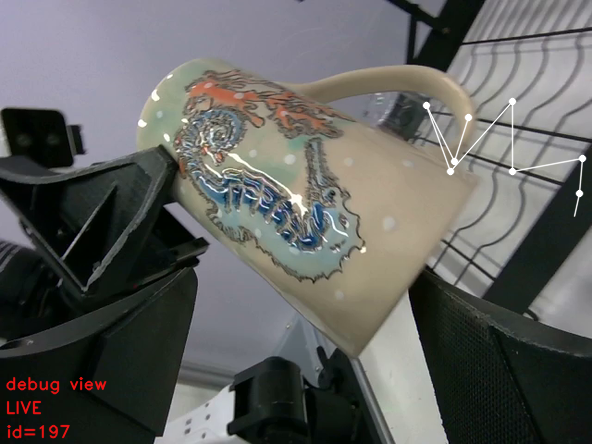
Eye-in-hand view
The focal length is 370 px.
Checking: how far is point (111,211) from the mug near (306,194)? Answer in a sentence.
From point (111,211) to the mug near (306,194) it is 100 mm.
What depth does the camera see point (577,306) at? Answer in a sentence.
The distance from the camera to point (577,306) is 260 mm.
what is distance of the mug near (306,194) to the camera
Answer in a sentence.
The mug near (306,194) appears at a camera distance of 127 mm.
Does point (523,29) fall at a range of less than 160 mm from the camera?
no
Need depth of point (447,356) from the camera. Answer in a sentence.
In camera coordinates, point (447,356) has a depth of 113 mm.
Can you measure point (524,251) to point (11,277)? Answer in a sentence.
In the real scene, point (524,251) and point (11,277) are separated by 349 mm, point to point.
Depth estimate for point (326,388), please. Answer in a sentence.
The estimated depth of point (326,388) from the camera is 496 mm.
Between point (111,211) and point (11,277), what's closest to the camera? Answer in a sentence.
Point (111,211) and point (11,277) differ in depth, and the closer of them is point (111,211).
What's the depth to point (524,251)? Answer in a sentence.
Point (524,251) has a depth from the camera of 248 mm.
